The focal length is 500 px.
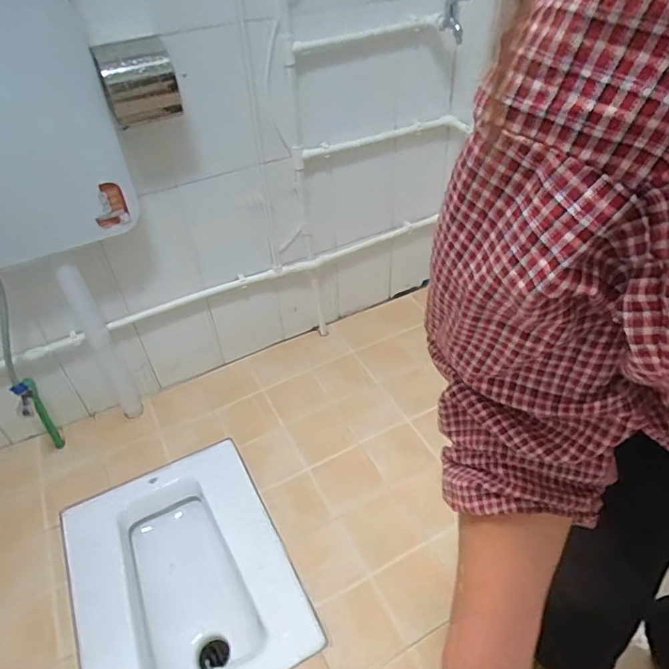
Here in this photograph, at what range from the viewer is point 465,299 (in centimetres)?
24.8

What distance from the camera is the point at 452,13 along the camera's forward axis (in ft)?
3.731

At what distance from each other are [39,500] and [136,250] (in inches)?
25.71

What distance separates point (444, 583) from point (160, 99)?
111.9cm

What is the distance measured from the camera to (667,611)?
0.805 meters

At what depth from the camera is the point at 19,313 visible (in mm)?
1110

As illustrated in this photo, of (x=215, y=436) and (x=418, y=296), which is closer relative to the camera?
(x=215, y=436)

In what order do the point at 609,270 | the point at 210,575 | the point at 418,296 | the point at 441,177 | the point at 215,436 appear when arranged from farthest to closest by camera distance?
the point at 418,296 > the point at 441,177 > the point at 215,436 > the point at 210,575 > the point at 609,270

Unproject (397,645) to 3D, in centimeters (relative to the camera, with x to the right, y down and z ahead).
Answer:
(12.1, 59.8, 96.9)

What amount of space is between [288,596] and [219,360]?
704 millimetres

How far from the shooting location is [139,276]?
1205 millimetres

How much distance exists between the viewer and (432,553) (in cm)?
109.6

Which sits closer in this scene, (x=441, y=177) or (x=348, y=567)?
(x=348, y=567)

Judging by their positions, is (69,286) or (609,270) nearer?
(609,270)

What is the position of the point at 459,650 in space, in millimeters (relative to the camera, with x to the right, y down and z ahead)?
(87, 219, 349)

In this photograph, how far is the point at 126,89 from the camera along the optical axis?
918 mm

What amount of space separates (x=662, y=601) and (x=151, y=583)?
1022 mm

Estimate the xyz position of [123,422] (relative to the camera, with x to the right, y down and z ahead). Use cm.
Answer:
(-57.0, 23.9, 136.2)

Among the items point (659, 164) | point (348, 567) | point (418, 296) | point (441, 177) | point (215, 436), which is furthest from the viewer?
point (418, 296)

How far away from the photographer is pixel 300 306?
1.510 meters

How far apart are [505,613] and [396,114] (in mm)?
1183

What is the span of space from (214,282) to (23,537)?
741 millimetres

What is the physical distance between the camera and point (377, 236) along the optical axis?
149.6 centimetres
